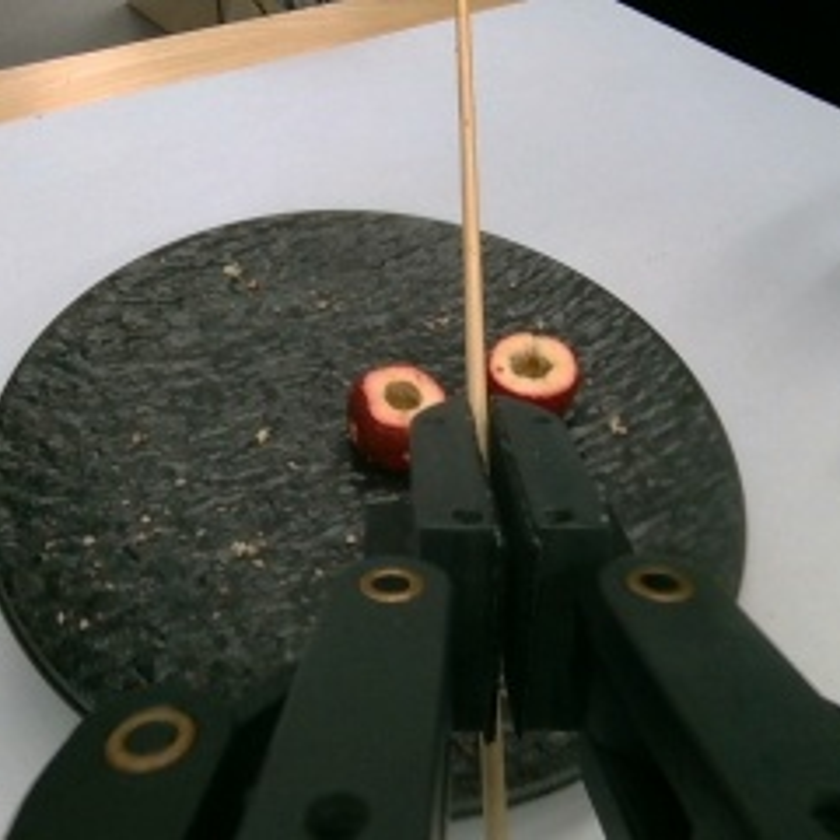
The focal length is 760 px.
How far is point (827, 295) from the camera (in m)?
0.324
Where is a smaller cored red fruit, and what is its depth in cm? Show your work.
Pixel: (393, 390)
Opposite edges: (365, 456), (412, 366)
Size in the image = sqrt((412 - 365)^2 + (456 - 366)^2) = 102 px
Real size ≈ 3.0 cm
Distance = focal length * real size / size in the image = 760 * 3.0 / 102 = 22.4 cm
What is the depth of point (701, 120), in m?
0.423
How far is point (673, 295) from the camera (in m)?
0.312
